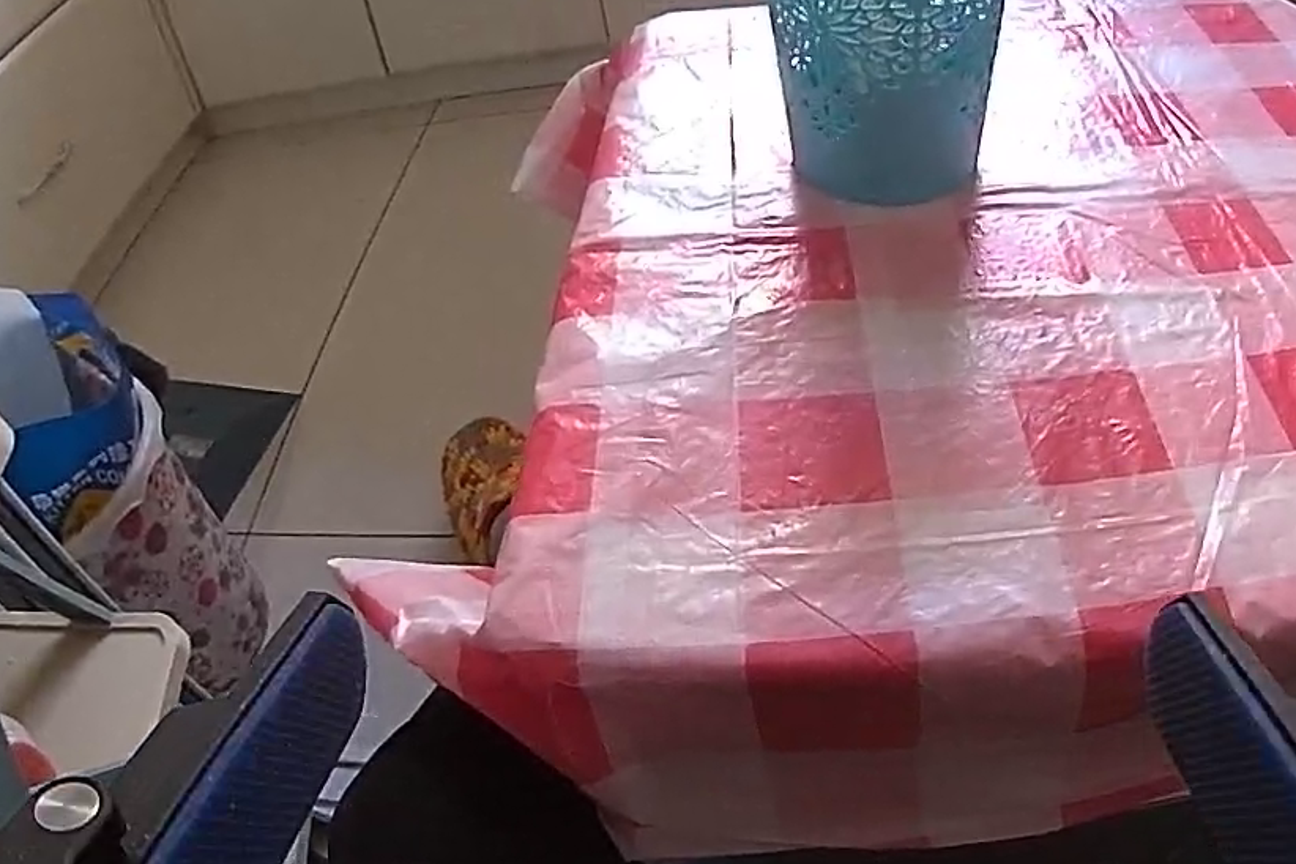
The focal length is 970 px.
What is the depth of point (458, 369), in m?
1.053
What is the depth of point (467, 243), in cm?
121.6
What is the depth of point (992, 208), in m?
0.479
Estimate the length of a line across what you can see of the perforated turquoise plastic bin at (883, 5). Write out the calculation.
Real size: about 10.7 cm
Edges: (774, 31), (999, 24)
Size in pixels = sqrt((999 - 774)^2 + (31 - 24)^2) = 225 px
